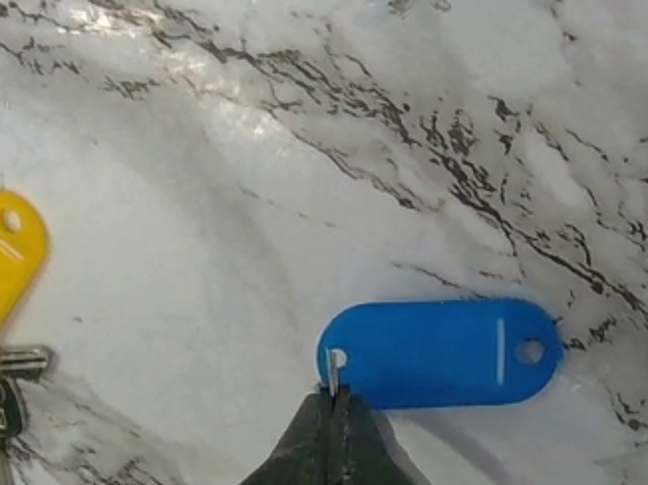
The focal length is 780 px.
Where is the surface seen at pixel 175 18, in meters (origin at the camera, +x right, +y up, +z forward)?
(-0.029, 0.044, 0.161)

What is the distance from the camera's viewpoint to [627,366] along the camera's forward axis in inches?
6.07

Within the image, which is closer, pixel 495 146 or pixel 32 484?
pixel 495 146

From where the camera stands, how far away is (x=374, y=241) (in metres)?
0.16

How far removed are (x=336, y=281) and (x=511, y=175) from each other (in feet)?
0.14

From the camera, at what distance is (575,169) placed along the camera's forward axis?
0.479ft

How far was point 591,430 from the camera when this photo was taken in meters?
0.16

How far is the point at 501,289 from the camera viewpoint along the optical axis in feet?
0.52

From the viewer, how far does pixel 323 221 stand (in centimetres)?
16.5

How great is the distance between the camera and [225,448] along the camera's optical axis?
191 millimetres

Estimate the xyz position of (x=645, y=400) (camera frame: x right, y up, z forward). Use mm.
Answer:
(66, -32, 155)

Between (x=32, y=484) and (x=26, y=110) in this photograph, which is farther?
(x=32, y=484)

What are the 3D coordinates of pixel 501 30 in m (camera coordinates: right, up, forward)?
(0.032, 0.038, 0.143)

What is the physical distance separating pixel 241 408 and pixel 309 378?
0.02 meters

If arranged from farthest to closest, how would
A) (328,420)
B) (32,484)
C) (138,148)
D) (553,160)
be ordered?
(32,484) > (138,148) > (553,160) > (328,420)

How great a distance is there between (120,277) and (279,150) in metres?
0.05

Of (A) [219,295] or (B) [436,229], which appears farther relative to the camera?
(A) [219,295]

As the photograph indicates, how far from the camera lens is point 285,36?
15.6cm

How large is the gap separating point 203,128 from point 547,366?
3.41 inches

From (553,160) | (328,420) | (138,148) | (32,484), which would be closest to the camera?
(328,420)

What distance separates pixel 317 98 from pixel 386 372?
5.7cm

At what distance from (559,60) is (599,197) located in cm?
2.7

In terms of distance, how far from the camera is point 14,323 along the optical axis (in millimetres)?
198
